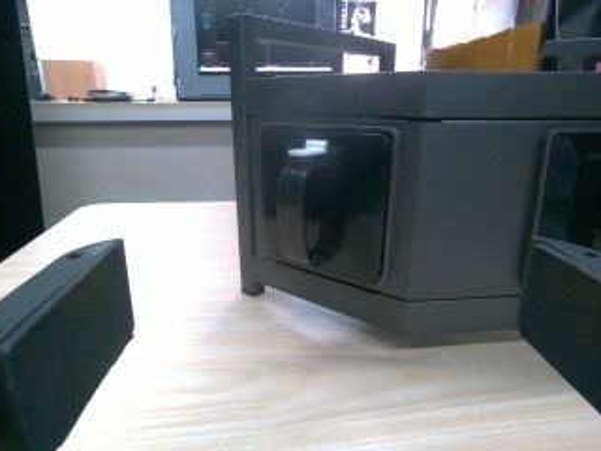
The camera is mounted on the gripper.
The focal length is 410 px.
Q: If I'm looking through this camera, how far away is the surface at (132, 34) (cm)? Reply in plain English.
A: Looks like 326.5 centimeters.
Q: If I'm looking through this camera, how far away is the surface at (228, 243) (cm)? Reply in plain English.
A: Looks like 43.0 centimeters.
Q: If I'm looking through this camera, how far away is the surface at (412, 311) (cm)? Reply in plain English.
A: Looks like 23.5 centimeters.
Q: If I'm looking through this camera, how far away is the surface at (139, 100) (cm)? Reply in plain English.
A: Looks like 151.4 centimeters.
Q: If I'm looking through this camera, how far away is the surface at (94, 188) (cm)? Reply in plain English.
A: Looks like 152.6 centimeters.
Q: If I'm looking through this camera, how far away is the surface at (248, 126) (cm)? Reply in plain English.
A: Looks like 27.6 centimeters.
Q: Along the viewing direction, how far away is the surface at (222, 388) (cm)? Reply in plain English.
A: 21.0 centimeters from the camera.
